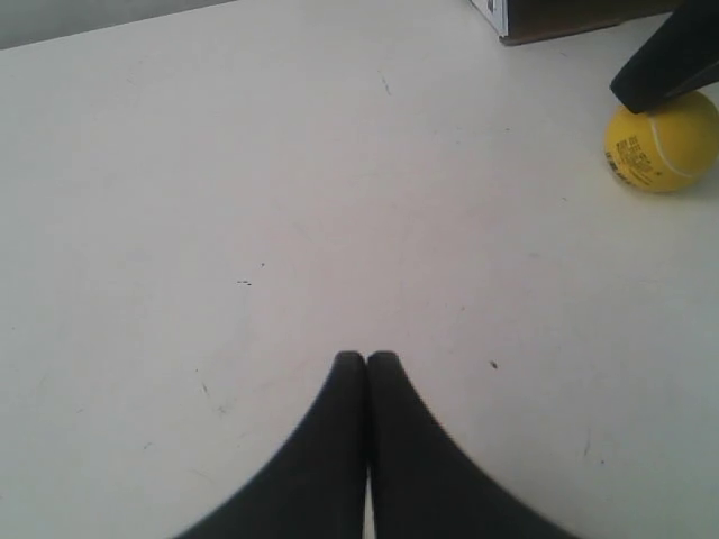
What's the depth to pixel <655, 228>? Somewhere near 29.1 centimetres.
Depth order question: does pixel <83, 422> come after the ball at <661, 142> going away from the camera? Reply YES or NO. NO.
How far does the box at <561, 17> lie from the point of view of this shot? Close to 44.8 centimetres.
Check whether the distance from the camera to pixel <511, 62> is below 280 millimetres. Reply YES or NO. NO.
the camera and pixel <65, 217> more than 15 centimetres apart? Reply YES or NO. YES.
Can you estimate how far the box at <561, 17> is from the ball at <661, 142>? Roughly 20.7 centimetres in a straight line.
